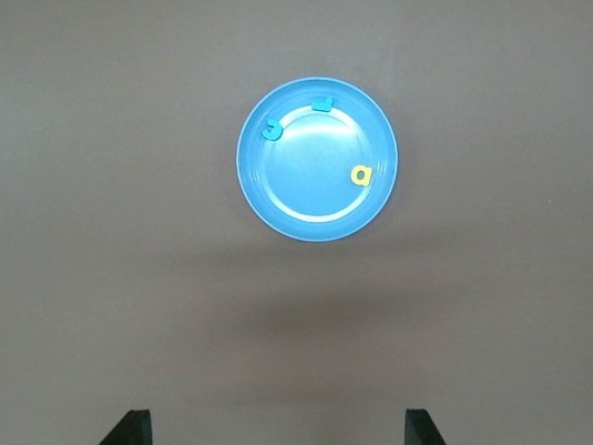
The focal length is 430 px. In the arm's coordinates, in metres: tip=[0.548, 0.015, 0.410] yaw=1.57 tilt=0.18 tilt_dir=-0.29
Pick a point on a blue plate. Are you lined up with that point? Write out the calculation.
Blue plate: pixel (317, 148)
Spot straight below the gripper: (314, 221)
Offset right in the picture ≈ 0.005 m
Offset up in the picture ≈ 0.093 m
Picture right, in the arm's axes = (cos(yaw), sin(yaw)) = (cos(1.57), sin(1.57)) = (0.001, 1.000)
Picture up, in the arm's axes = (-sin(yaw), cos(yaw)) = (-1.000, 0.001)
Move = offset right × picture right + offset up × picture up = 0.005 × (0.001, 1.000) + 0.093 × (-1.000, 0.001) = (-0.093, 0.005) m
New position = tip + move = (0.548, 0.015) + (-0.093, 0.005) = (0.455, 0.020) m
Length of the move = √((-0.093)² + 0.005²) = 0.093 m
Lined up (within 0.02 m)? 0.093 ≥ 0.02, so no
